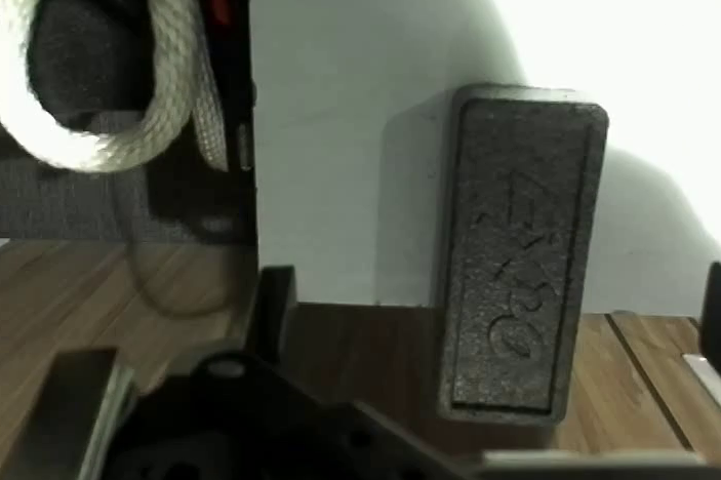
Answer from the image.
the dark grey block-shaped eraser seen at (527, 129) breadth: 2 inches
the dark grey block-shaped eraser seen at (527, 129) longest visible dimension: 5 inches
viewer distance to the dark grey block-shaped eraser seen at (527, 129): 10 inches
